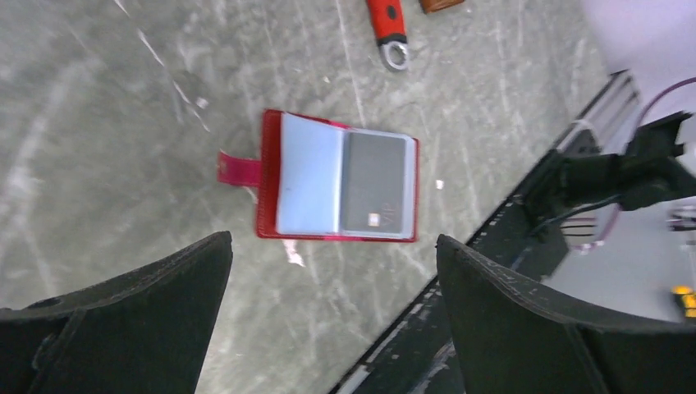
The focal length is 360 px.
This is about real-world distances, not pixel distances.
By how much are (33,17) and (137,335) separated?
0.822 feet

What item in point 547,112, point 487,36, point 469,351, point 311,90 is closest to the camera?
point 469,351

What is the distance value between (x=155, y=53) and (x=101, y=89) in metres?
0.045

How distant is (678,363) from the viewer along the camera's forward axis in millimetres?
45

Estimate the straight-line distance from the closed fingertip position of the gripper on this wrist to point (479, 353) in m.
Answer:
0.071

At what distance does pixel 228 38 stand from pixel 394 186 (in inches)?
7.18

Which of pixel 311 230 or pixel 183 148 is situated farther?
pixel 311 230

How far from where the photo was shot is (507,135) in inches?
17.41

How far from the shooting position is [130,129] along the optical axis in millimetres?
244

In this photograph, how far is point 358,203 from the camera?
30.6 centimetres

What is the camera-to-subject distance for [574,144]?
504mm

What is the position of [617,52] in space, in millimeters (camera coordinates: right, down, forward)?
(462, -249, 598)

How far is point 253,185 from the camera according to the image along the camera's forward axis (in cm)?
28.2

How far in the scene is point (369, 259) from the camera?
1.091ft

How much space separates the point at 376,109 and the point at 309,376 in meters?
0.249

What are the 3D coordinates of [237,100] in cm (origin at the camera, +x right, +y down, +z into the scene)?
(-8.7, -7.8, 28.1)

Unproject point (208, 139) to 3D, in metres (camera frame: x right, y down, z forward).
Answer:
(-0.106, -0.045, 0.269)

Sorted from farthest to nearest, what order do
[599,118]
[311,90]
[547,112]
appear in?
[599,118]
[547,112]
[311,90]

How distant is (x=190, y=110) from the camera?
26.4 centimetres

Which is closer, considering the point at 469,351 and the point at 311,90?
the point at 469,351

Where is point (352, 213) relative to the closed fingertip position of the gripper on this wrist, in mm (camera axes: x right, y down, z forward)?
(11, -5, 155)

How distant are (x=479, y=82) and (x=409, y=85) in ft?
0.358

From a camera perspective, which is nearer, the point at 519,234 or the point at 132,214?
the point at 132,214

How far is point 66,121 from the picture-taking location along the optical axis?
227 mm

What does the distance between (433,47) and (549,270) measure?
320 mm

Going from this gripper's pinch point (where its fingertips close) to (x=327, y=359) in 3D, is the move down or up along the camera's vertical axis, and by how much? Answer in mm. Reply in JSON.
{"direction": "down", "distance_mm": 121}

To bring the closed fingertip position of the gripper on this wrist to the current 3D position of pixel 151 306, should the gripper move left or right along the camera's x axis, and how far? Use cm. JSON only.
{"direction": "left", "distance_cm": 4.3}
